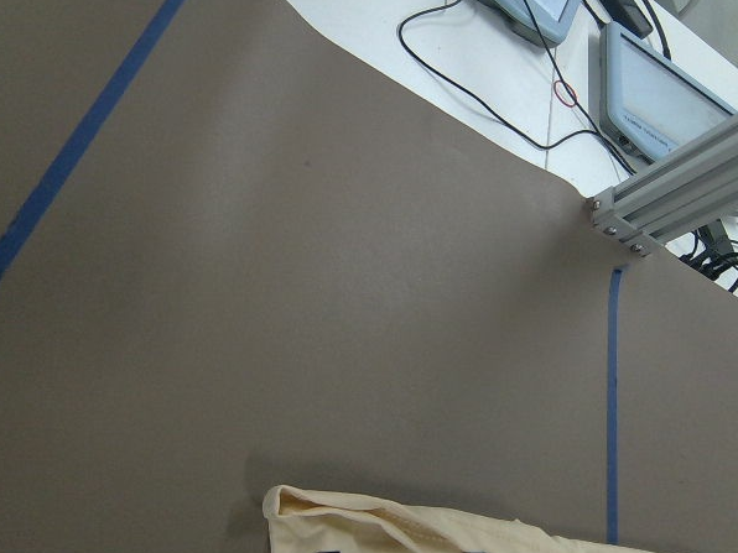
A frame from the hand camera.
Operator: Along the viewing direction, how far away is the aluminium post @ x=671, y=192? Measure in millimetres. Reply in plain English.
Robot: From where the picture was taken, the aluminium post @ x=671, y=192 is about 451 mm away.
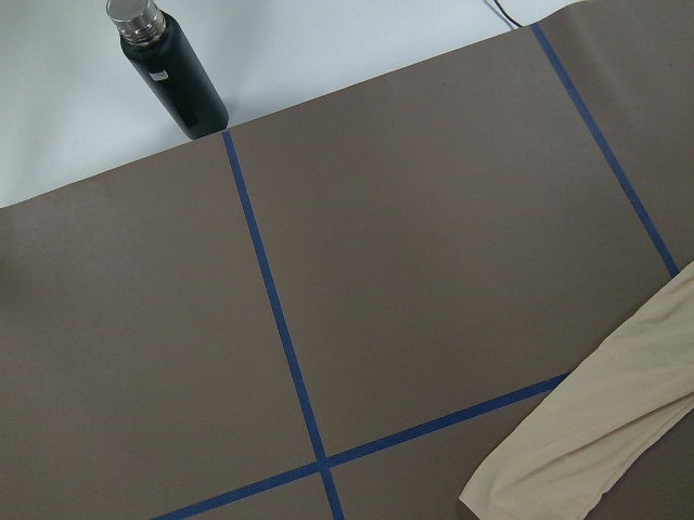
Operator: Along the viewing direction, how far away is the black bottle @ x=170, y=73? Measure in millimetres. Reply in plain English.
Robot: From where the picture was taken, the black bottle @ x=170, y=73 is about 579 mm away.
